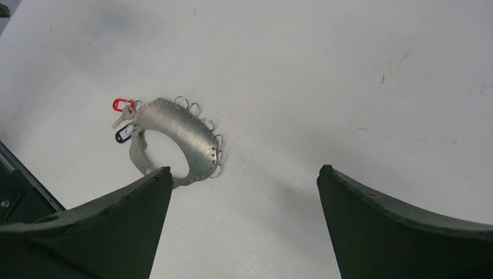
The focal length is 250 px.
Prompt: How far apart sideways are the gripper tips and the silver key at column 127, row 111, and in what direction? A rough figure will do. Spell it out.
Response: Left: twenty-one centimetres

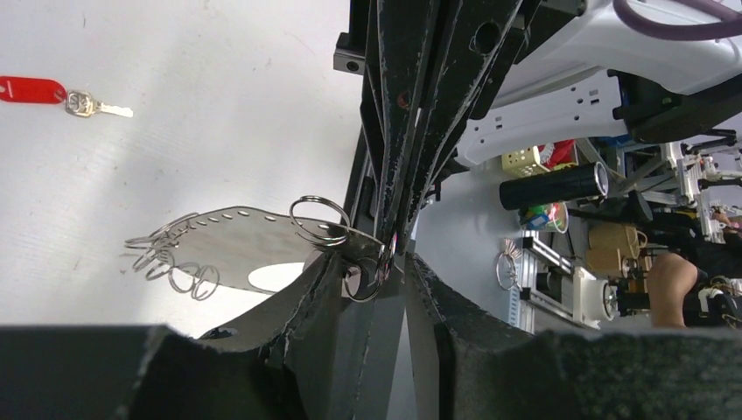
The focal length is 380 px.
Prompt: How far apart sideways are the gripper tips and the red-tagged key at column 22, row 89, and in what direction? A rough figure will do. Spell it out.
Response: Left: thirty-one centimetres

